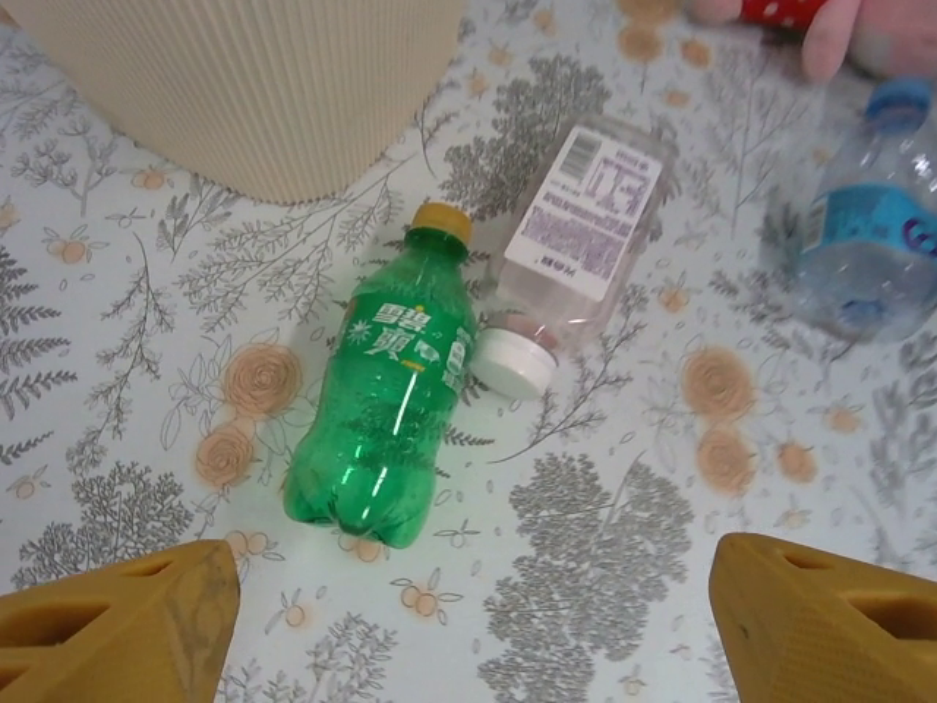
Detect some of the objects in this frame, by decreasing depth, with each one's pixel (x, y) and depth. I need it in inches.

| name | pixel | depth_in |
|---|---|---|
| clear bottle with blue cap | [867, 262] | 11.5 |
| clear bottle with white cap | [577, 233] | 11.3 |
| beige ribbed lampshade | [283, 101] | 9.9 |
| green plastic bottle | [365, 466] | 8.9 |

